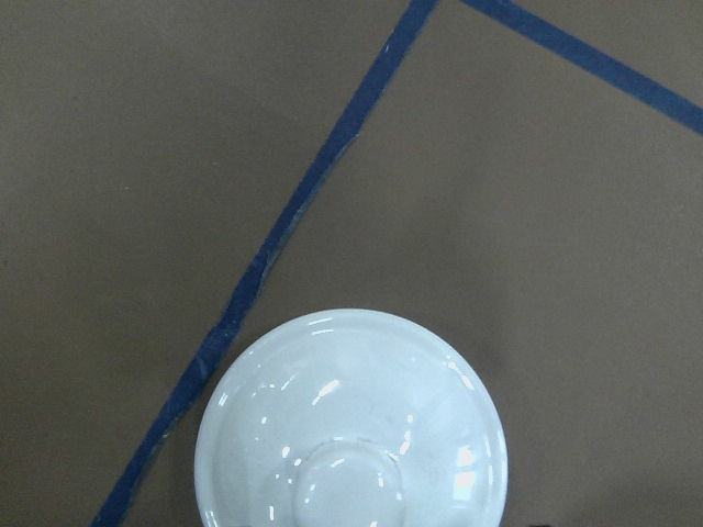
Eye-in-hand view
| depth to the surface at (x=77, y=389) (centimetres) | 19.1 |
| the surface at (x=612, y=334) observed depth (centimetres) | 19.1 |
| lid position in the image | (x=352, y=428) |
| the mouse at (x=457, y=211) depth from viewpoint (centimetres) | not in this picture |
